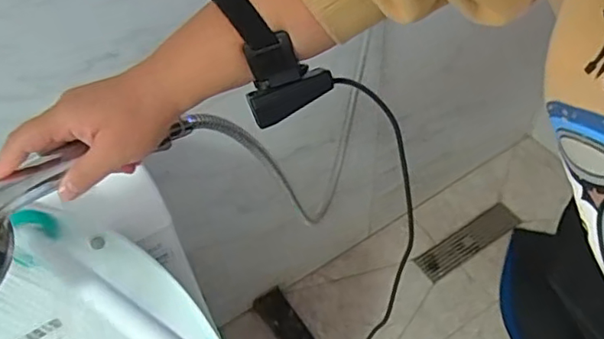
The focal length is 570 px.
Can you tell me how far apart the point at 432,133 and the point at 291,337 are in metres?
0.545

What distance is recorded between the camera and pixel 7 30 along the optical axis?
0.590 metres

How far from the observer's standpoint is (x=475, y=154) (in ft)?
4.868

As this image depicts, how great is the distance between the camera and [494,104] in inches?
52.75

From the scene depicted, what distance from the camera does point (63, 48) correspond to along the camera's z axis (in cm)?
63.6

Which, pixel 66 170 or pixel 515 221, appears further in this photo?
pixel 515 221

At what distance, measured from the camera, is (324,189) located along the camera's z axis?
3.678 feet

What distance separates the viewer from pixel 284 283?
1332mm

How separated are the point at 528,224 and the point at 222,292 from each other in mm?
787

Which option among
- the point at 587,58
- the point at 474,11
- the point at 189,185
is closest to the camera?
the point at 587,58

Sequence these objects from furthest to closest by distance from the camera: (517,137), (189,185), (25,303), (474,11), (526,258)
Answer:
(517,137) > (526,258) > (189,185) > (25,303) > (474,11)

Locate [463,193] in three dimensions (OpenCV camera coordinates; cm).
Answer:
(42.3, 6.3, 149.9)

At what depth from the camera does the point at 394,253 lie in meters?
1.401

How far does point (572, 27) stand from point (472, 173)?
1290 millimetres

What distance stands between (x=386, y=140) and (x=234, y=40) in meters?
0.828

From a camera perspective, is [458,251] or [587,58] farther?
[458,251]

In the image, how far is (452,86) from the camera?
1.203 metres

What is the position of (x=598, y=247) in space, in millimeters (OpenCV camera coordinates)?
(139, 37, 269)

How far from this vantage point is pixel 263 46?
0.416 meters

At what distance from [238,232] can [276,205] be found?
90 millimetres

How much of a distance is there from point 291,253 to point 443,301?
1.238 ft

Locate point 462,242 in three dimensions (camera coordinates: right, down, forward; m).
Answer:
(0.397, 0.180, 1.416)

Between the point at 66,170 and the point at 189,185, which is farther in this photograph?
the point at 189,185
